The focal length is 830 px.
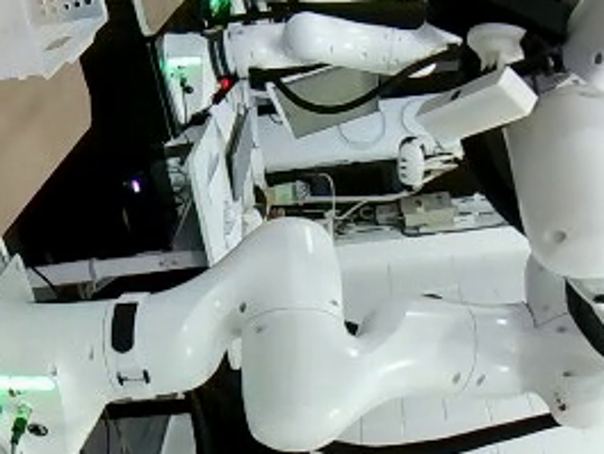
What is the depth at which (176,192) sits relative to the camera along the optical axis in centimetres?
296.0

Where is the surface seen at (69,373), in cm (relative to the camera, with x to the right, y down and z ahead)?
(-24.3, 15.0, 82.9)

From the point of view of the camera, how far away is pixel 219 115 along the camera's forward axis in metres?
2.230

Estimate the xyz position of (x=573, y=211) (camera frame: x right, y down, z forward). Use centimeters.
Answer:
(18.3, -1.4, 53.7)

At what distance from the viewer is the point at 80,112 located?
35.63 inches

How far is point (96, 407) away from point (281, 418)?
0.241 metres

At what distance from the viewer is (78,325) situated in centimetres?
84.0

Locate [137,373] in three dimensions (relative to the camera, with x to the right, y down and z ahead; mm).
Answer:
(-169, 150, 831)

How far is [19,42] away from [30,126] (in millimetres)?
161

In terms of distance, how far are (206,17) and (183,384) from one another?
1.852 meters

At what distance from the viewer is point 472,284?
15.573 ft

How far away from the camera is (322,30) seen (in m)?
1.871

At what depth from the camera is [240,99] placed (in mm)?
2541

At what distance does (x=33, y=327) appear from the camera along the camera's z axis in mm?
845

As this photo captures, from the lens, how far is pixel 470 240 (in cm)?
518.7
